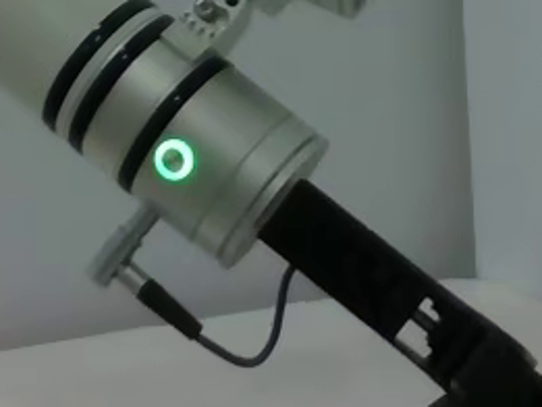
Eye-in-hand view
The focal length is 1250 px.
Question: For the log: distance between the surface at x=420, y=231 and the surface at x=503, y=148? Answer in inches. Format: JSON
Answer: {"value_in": 4.0}

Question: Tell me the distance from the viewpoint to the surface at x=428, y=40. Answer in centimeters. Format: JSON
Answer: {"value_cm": 90.7}

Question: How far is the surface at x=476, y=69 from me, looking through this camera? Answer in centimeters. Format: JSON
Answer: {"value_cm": 88.8}

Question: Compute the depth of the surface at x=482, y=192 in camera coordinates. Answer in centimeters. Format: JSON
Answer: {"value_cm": 91.2}

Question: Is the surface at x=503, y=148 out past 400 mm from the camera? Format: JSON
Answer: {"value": true}

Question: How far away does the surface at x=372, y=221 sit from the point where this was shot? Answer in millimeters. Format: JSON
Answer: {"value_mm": 924}

